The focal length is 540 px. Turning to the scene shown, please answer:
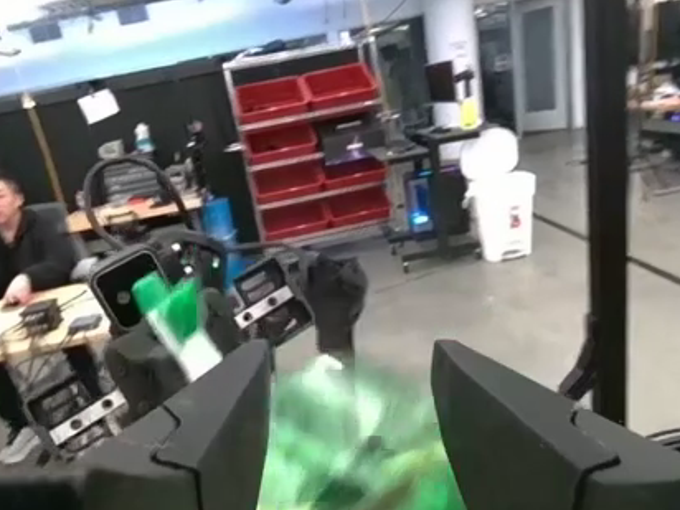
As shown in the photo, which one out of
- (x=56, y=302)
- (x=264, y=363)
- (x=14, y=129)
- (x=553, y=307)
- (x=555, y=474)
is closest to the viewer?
(x=555, y=474)

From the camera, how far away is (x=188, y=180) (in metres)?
4.632

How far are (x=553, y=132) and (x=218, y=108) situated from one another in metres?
3.597

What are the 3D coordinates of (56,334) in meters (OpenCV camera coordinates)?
(-1.071, 0.299, 1.935)

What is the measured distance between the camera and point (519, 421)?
71 millimetres

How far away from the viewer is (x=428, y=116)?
4.546 m

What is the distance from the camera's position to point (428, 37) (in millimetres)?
4955

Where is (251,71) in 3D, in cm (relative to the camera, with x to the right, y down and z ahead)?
(-78.3, -160.5, 469.9)

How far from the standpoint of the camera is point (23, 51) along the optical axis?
4.545 meters

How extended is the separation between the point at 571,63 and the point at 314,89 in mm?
2934

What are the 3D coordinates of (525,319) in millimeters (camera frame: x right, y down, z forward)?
(1099, 386, 3237)

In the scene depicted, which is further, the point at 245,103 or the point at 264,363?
the point at 245,103

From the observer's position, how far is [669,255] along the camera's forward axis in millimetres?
3772

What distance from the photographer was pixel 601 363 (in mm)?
704

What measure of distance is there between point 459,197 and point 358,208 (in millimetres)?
934

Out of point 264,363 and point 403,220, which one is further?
point 403,220

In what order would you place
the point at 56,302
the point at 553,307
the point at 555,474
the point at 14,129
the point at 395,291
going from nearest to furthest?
the point at 555,474, the point at 56,302, the point at 553,307, the point at 395,291, the point at 14,129

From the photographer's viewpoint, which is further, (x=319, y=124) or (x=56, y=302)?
(x=319, y=124)

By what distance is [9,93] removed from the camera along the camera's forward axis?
454.2 centimetres

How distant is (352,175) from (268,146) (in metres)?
0.772

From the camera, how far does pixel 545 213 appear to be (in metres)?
5.065

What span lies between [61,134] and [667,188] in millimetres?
5611

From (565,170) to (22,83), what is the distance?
213.97 inches
